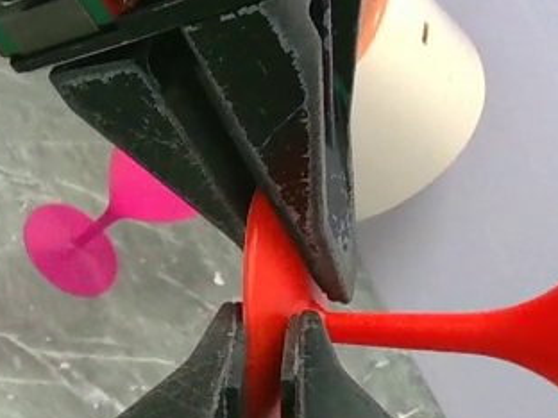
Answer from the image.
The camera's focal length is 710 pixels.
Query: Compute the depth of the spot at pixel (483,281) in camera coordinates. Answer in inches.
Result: 29.9 in or so.
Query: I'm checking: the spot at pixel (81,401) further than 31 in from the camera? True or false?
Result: false
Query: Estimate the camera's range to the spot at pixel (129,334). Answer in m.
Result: I'd estimate 0.499 m.
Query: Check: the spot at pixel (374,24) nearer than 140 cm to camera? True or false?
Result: true
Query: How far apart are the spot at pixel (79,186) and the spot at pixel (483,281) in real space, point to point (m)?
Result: Close to 0.443 m.
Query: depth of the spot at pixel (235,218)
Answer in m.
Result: 0.155 m.
